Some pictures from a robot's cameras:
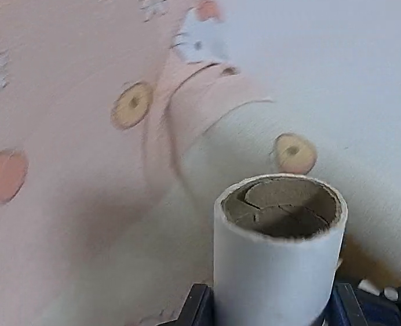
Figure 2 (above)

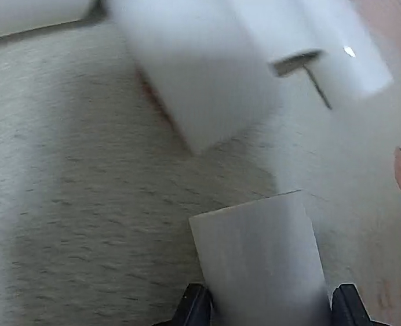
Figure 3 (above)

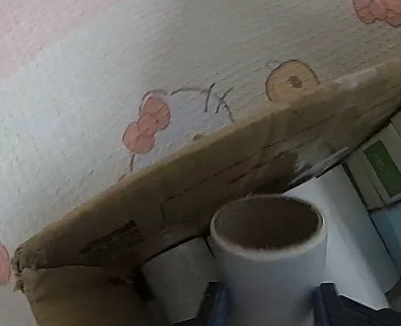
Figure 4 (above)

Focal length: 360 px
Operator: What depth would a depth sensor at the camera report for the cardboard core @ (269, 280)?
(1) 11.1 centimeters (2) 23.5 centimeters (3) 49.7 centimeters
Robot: 1
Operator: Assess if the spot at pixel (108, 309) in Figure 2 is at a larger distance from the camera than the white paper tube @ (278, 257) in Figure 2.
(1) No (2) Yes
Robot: 2
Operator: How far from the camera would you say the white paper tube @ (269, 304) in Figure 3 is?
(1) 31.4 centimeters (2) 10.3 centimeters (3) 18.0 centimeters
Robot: 2
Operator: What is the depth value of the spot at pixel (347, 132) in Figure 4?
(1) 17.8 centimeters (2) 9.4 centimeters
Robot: 1
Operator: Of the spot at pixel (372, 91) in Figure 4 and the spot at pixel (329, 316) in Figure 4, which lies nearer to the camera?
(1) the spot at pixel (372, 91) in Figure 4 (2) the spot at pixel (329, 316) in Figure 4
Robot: 2
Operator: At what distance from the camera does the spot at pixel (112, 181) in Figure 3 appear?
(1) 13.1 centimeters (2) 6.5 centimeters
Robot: 1
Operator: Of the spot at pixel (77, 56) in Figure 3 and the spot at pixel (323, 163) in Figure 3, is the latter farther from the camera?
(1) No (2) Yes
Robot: 2
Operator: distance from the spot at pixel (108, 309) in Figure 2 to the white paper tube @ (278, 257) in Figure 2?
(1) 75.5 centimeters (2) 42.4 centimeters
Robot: 2
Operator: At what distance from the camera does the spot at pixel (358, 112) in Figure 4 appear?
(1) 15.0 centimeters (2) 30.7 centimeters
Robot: 1
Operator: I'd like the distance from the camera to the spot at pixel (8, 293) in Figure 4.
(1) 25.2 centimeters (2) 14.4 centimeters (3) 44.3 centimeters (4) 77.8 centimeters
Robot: 1
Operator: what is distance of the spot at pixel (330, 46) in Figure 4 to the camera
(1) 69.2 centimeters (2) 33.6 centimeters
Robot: 2
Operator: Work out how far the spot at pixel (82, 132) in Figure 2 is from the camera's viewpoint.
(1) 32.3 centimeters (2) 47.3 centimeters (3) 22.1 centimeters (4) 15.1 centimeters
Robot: 2
